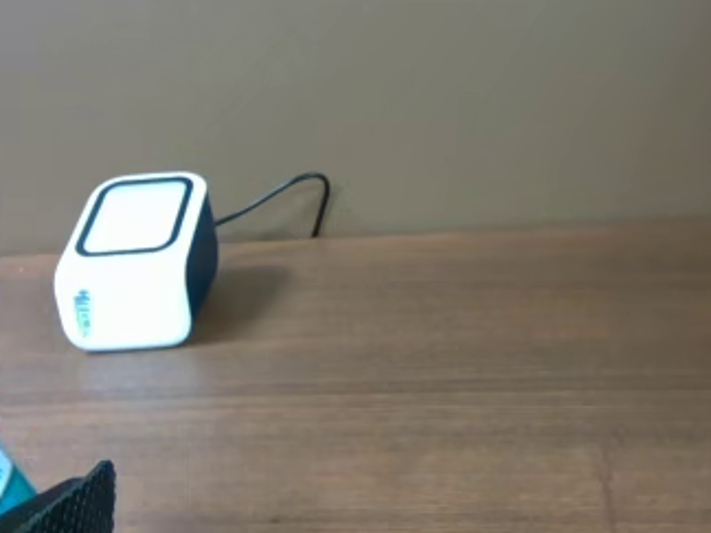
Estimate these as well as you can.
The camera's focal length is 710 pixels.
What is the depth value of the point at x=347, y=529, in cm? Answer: 33.8
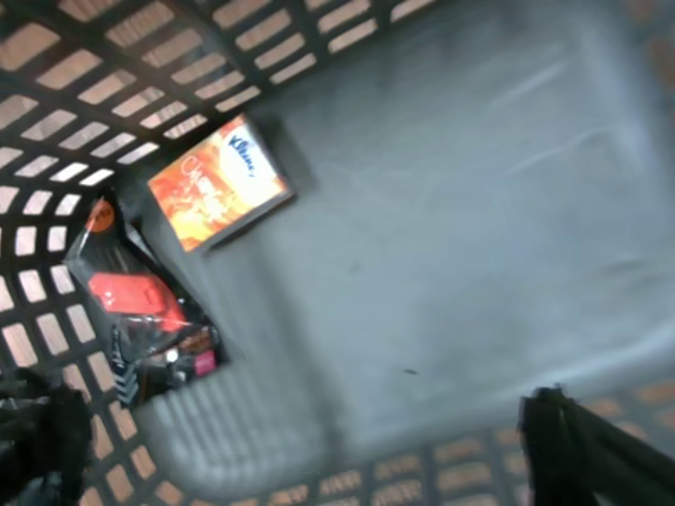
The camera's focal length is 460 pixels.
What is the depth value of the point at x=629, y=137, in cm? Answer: 25.2
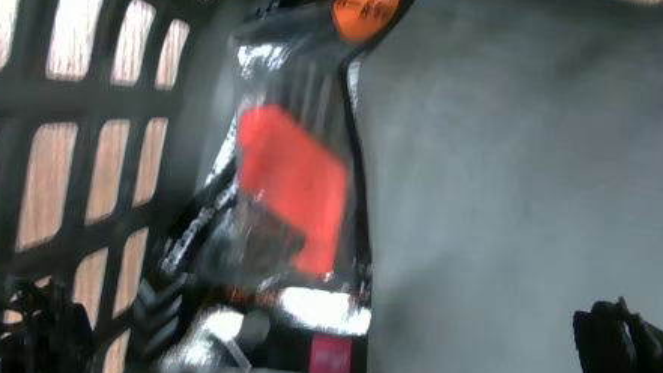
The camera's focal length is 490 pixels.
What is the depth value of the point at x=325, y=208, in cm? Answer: 16.4
